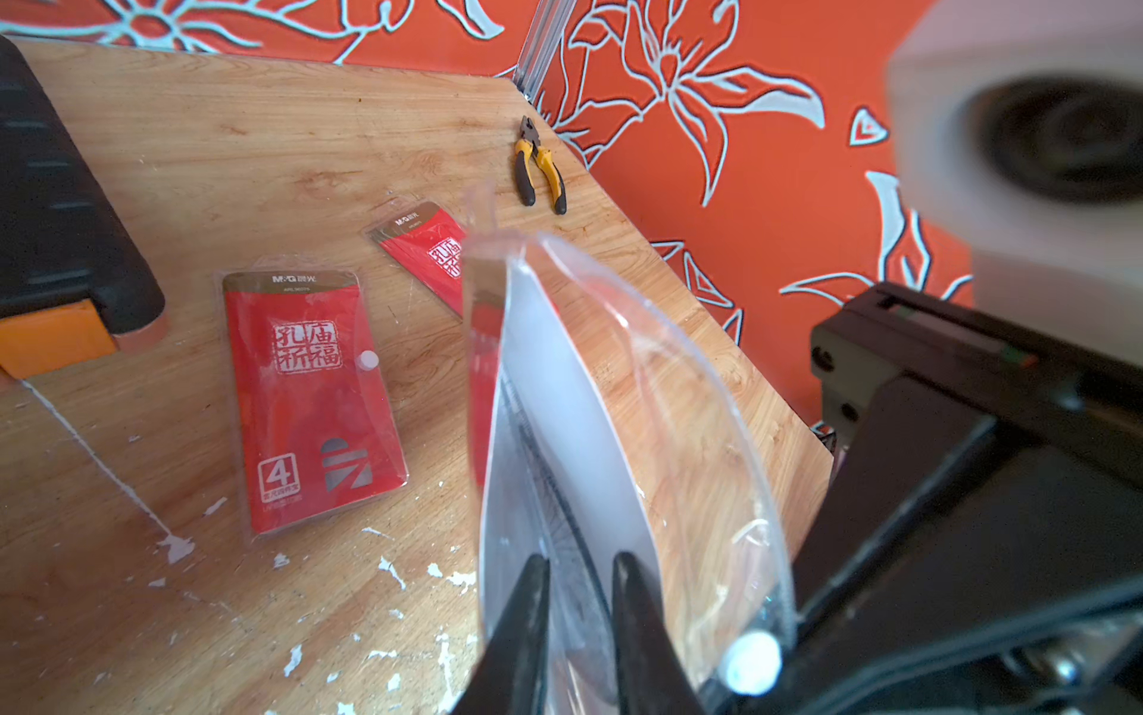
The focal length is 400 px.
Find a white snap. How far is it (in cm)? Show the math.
Location: (751, 662)
Endpoints: (727, 650), (778, 675)
Span in pixels = √((778 − 727)² + (675 − 650)²) = 57 px
Physical span ≈ 1.0 cm
Distance = focal length × physical span / span in pixels = 400 × 1.0 / 57 = 7.0 cm
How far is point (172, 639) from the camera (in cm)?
18.1
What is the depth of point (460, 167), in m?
0.46
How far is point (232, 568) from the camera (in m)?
0.20
